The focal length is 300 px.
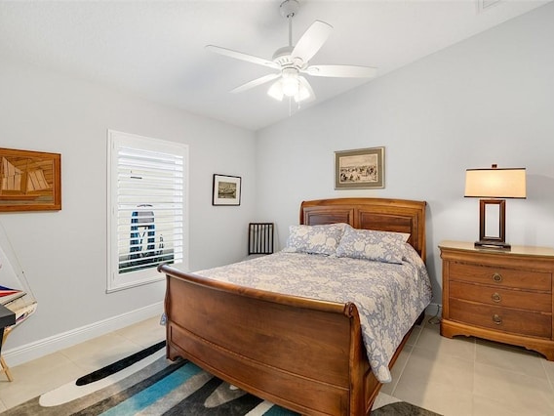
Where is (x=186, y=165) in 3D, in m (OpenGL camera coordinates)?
(-1.13, 0.53, -3.84)

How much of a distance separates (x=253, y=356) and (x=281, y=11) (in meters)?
2.52

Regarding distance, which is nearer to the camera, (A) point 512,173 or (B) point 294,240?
(A) point 512,173

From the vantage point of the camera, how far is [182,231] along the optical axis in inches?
151

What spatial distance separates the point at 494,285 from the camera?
264 cm

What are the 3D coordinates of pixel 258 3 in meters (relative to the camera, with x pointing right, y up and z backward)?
(-0.13, 1.53, -2.25)

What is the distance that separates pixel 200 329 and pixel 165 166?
2.06 m

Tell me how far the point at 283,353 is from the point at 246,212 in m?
3.15

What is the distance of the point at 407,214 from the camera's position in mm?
3486

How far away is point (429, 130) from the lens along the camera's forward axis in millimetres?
3429

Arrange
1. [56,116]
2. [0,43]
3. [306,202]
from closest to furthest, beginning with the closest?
[0,43]
[56,116]
[306,202]

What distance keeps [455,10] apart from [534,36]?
0.90 m

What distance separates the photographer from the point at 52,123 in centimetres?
270

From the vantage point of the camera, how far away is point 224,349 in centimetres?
208

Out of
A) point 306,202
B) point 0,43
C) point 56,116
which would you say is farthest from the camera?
point 306,202

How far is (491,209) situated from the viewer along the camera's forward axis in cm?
309

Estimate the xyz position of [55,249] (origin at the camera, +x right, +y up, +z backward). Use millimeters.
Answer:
(-1960, -368, -2733)

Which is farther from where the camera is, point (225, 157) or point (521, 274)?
point (225, 157)

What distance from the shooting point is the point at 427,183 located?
136 inches

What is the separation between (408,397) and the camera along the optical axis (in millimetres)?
1995

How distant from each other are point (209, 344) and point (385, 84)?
138 inches

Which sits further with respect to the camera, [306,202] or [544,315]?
[306,202]

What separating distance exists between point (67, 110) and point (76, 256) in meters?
1.33
